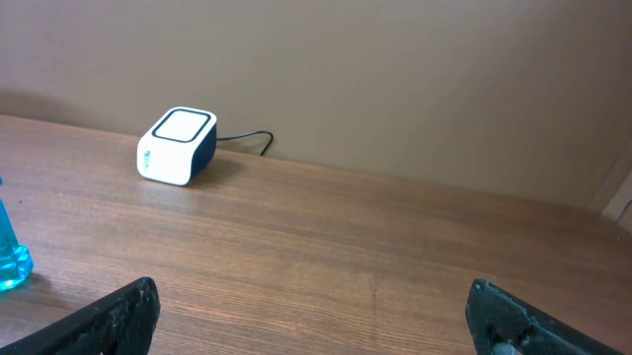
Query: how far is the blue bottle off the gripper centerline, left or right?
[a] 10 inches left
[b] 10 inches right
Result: a
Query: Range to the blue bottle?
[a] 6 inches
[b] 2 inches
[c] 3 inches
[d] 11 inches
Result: d
